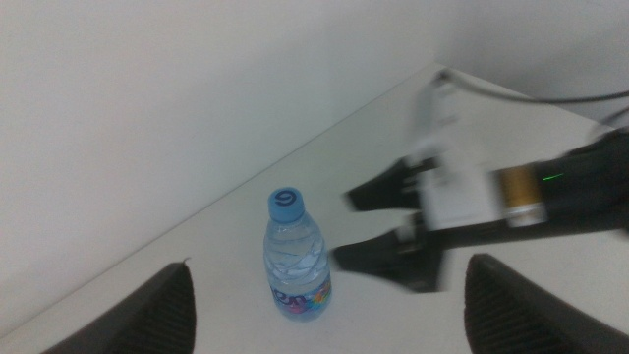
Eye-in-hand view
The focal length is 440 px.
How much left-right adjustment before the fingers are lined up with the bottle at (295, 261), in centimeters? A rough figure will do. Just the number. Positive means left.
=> 2
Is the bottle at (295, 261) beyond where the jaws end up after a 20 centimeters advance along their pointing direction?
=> Yes
